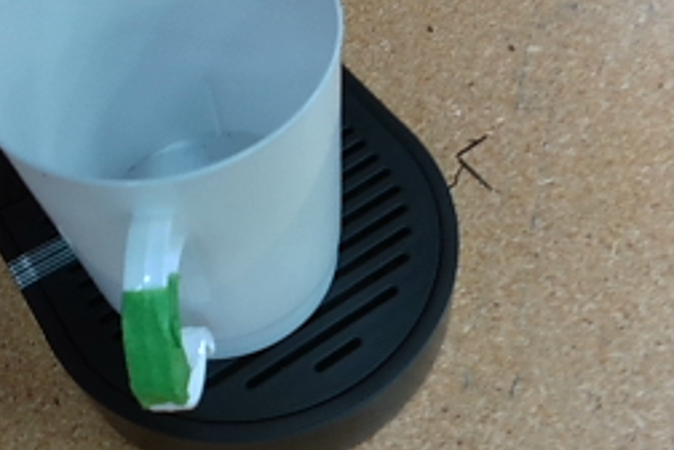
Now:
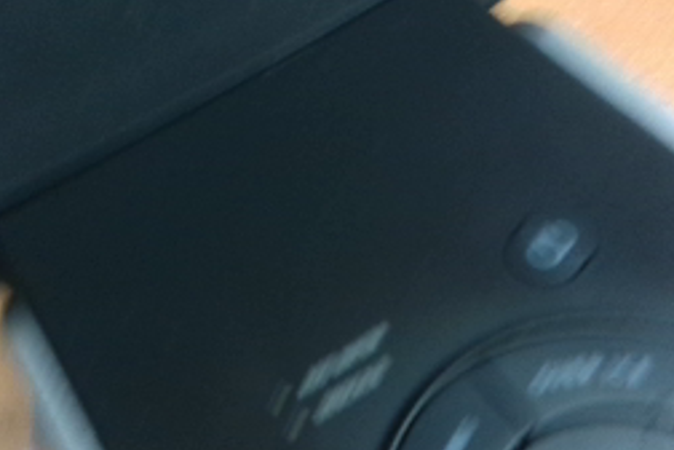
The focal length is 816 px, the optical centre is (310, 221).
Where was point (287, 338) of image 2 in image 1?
out of view
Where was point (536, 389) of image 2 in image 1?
out of view
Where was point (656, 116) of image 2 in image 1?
out of view
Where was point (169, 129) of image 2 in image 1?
out of view
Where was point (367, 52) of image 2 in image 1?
out of view
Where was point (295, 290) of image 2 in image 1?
out of view
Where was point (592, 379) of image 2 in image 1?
out of view
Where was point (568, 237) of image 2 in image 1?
out of view
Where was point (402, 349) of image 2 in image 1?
out of view
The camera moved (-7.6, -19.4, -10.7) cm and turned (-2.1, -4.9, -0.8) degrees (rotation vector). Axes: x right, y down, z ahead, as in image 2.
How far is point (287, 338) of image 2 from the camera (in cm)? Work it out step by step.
Match in image 1: out of view, so can't triangulate
Depth by eye ≈ 12.9 cm
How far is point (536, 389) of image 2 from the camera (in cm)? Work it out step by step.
Match in image 1: out of view, so can't triangulate
Depth by eye ≈ 11.8 cm
